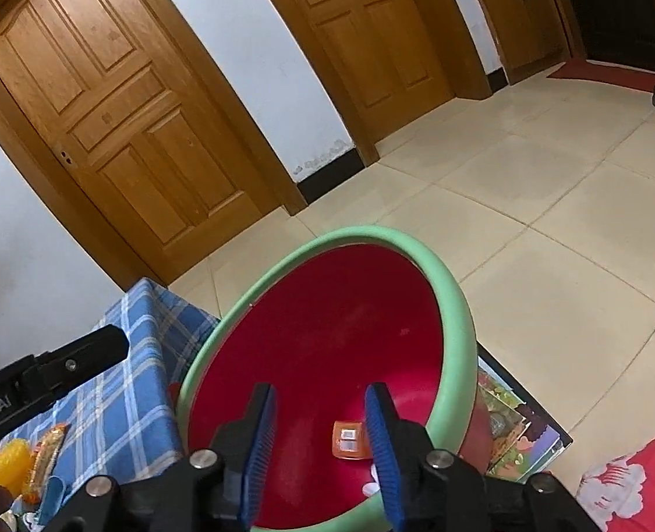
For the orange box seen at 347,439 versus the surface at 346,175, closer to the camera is the orange box seen at 347,439.
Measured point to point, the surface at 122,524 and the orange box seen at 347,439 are 0.36 m apart.
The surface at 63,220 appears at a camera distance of 1.31 m.
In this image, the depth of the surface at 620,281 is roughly 0.67 m.
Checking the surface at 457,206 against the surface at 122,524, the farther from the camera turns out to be the surface at 457,206.
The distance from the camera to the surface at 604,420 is 0.49 m.
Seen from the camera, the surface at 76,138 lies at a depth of 1.37 m.
